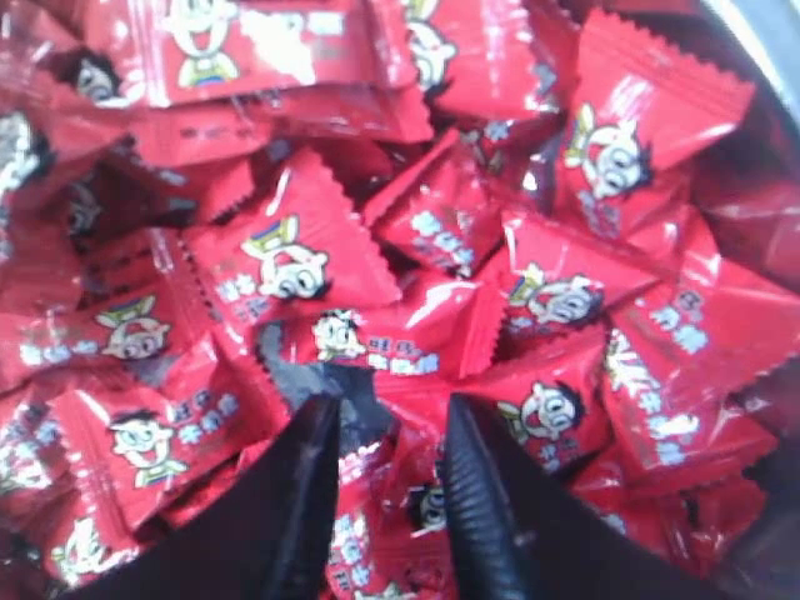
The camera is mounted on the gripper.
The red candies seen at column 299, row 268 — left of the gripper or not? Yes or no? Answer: yes
